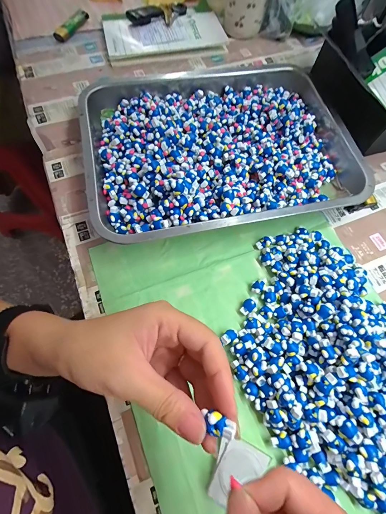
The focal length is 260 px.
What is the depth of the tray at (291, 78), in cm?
36.2
